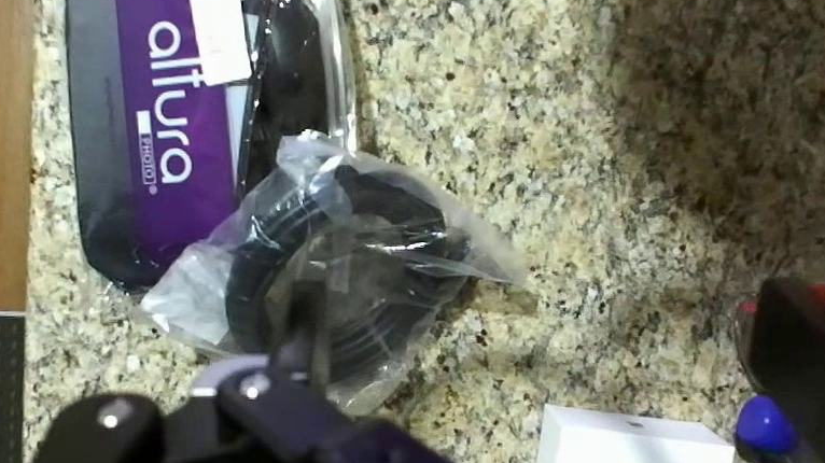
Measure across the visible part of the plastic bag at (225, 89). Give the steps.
Real span ≈ 15.7 cm
Edges: (72, 113), (349, 70)
Apparent span = √((349 − 72)² + (113 − 70)²) = 280 px
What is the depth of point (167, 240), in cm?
42.4
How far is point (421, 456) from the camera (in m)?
0.09
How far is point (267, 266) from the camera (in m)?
0.41
